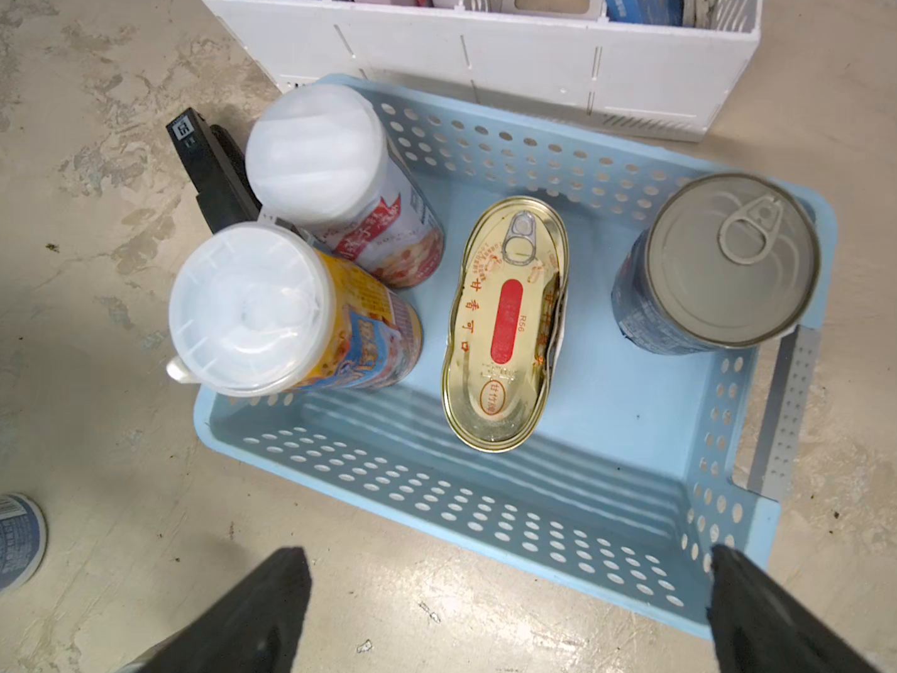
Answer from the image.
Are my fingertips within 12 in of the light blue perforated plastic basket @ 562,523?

yes

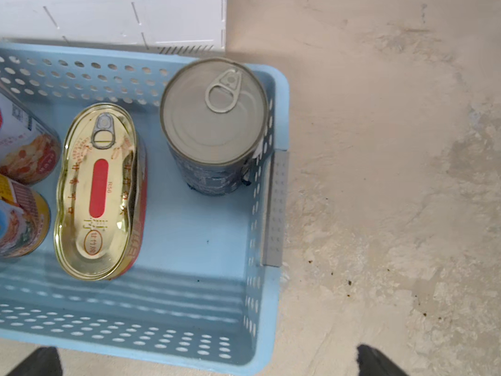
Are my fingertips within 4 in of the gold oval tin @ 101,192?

no

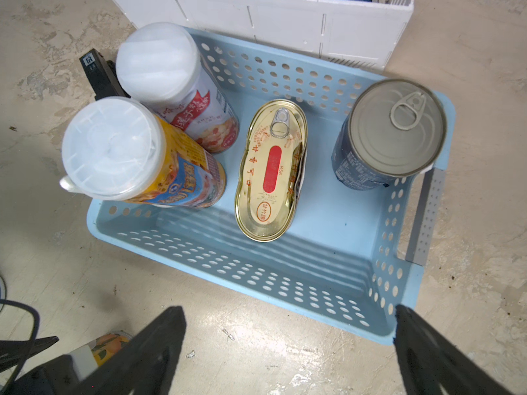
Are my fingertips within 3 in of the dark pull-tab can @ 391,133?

no

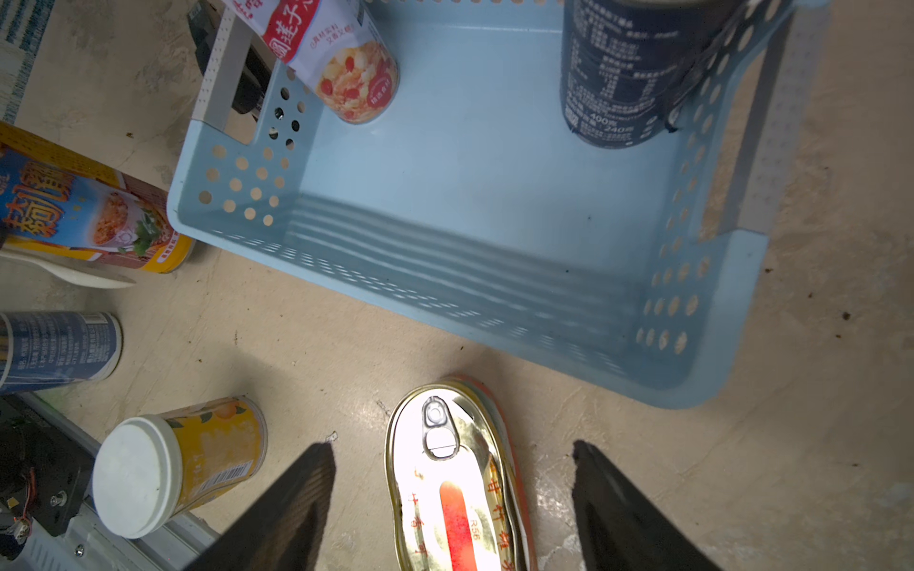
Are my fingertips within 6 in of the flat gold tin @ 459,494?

yes

